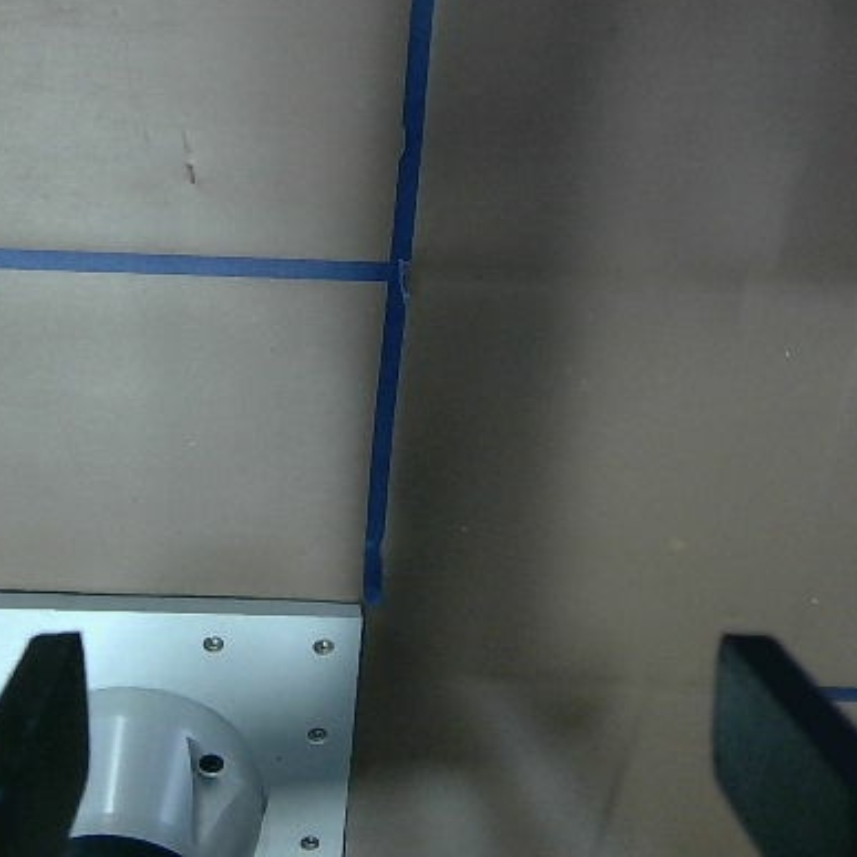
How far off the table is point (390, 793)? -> 0.000 metres
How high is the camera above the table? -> 0.475 metres
